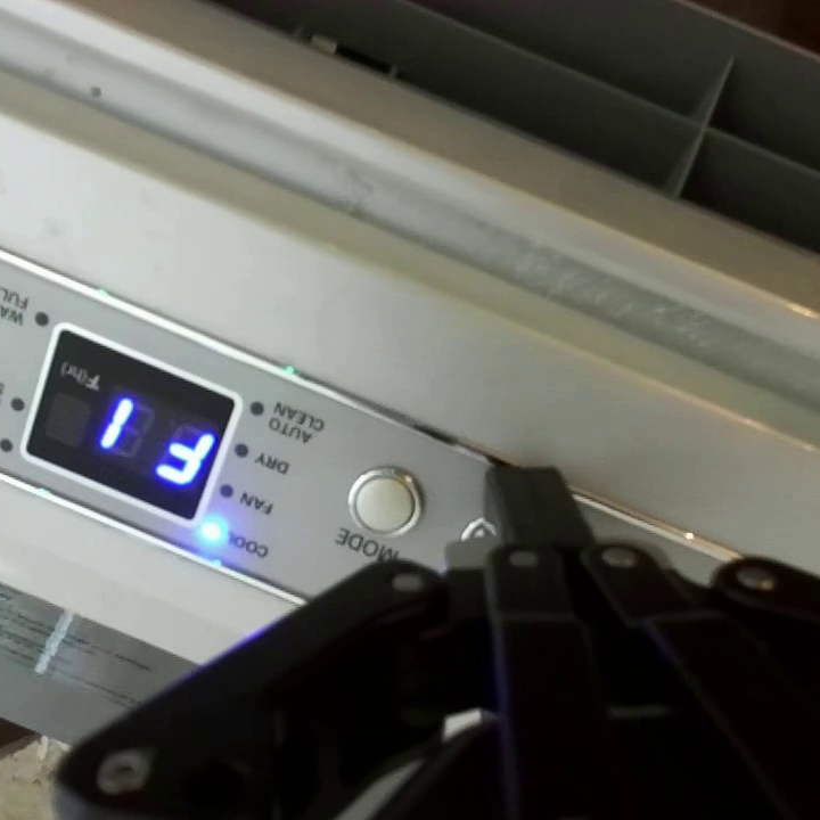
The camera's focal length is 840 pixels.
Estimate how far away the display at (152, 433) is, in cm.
17.9
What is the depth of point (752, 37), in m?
0.21
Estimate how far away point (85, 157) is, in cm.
16.7
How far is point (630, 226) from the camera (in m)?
0.17
